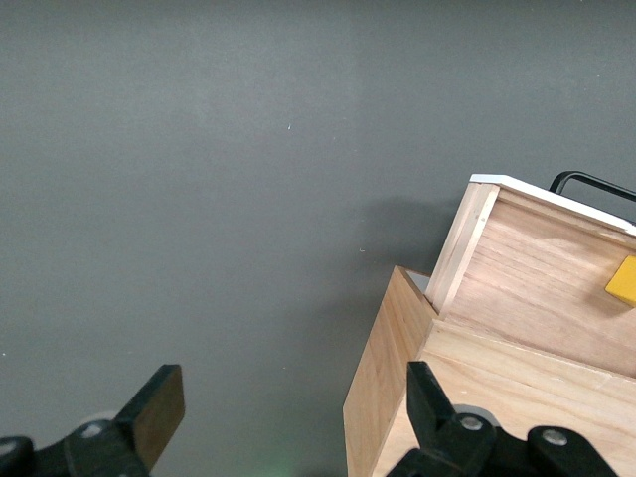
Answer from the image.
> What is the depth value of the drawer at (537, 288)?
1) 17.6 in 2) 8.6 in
1)
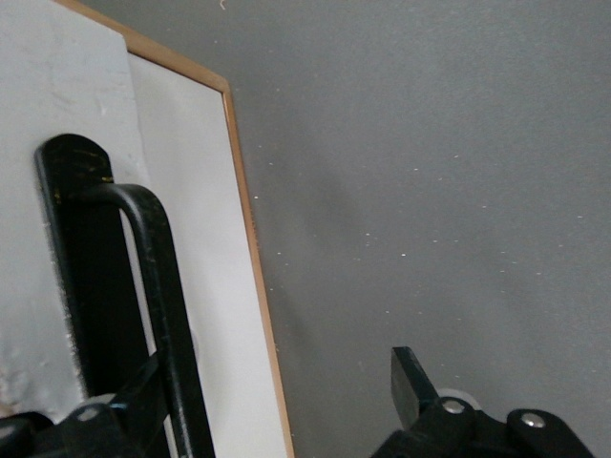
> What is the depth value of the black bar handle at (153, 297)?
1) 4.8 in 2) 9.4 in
1)
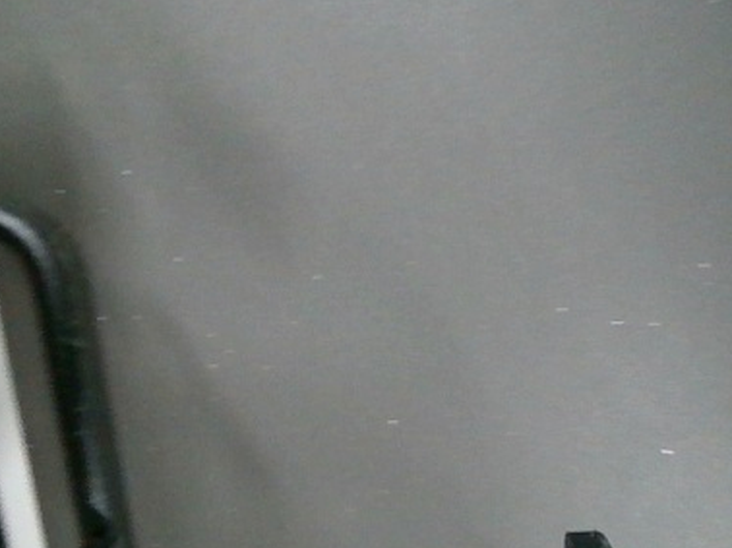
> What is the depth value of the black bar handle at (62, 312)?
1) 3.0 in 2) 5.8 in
2)
